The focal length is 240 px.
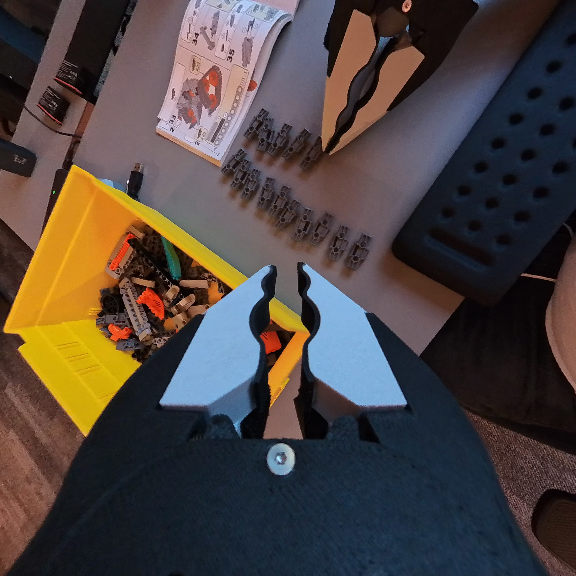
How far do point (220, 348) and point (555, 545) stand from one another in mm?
458

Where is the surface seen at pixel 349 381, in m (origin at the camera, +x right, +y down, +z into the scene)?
(0.018, 0.027, 0.069)

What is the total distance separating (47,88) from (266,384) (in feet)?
2.06

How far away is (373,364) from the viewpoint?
0.07 m

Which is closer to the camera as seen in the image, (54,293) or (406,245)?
(406,245)

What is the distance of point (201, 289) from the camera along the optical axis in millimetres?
311

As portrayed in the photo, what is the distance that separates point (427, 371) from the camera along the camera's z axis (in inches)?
2.84

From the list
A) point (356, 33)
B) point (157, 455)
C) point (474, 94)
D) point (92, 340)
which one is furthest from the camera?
point (92, 340)

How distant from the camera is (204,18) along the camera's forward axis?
295mm

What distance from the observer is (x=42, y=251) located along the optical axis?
0.27 m

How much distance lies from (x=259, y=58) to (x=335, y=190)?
18.3 cm

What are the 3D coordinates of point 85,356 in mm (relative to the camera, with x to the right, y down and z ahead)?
(-250, 86, 303)

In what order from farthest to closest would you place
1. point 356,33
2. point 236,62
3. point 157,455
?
point 236,62, point 356,33, point 157,455

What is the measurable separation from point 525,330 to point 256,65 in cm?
46.0

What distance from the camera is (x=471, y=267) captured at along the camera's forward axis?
20.8 centimetres

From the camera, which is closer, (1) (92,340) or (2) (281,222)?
(2) (281,222)

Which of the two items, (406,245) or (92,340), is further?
(92,340)

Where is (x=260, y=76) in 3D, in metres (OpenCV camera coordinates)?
(-0.032, -0.250, 0.291)

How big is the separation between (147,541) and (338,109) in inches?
11.08

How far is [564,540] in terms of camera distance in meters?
0.27

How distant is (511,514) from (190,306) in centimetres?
31.0

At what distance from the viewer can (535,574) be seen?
0.04 m

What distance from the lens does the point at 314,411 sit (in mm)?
261
